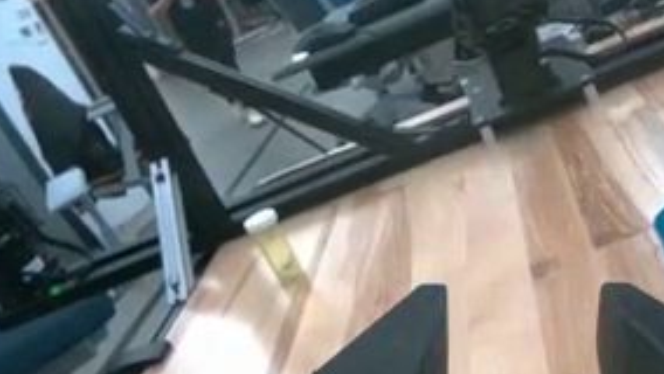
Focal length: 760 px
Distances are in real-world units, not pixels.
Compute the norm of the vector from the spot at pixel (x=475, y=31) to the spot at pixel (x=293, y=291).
300 millimetres
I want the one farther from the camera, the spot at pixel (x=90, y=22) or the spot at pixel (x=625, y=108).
The spot at pixel (x=90, y=22)
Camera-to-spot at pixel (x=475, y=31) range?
718 millimetres
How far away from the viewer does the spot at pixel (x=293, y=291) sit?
631 millimetres
